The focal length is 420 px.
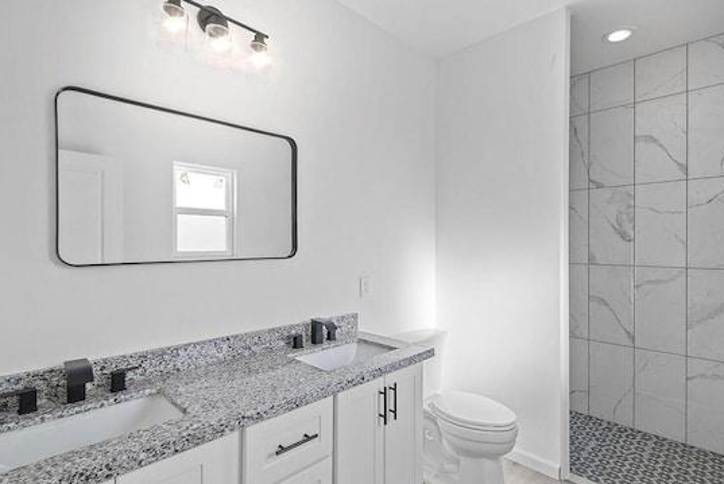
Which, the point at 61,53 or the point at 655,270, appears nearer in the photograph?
the point at 61,53

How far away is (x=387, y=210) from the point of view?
2.51m

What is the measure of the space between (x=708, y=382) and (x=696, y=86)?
1.83m

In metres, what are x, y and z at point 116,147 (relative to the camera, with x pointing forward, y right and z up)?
(1.51, -0.85, 0.33)

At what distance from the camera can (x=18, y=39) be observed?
1.33m

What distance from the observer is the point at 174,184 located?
1643 millimetres

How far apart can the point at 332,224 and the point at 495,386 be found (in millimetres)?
1407

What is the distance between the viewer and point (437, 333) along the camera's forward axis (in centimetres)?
257

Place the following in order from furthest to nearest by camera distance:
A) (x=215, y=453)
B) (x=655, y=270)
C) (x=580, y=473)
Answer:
1. (x=655, y=270)
2. (x=580, y=473)
3. (x=215, y=453)

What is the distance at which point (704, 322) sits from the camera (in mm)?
2446

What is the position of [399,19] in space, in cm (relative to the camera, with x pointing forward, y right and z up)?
(238, 22, 127)

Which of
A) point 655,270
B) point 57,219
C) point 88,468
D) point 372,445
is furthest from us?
point 655,270

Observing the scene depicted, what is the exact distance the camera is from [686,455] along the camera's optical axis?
2410 millimetres

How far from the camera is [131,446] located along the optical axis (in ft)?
3.39

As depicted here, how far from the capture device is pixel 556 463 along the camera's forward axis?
7.29 feet

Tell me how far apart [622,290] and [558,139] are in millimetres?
1295

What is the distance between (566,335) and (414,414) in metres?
1.01

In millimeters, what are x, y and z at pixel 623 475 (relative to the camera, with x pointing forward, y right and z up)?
(2212, 1445, -1288)

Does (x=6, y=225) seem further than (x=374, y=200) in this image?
No

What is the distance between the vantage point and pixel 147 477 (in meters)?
1.05

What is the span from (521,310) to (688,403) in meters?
1.30

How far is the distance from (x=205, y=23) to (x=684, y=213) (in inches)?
113

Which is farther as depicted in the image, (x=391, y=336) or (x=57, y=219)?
(x=391, y=336)
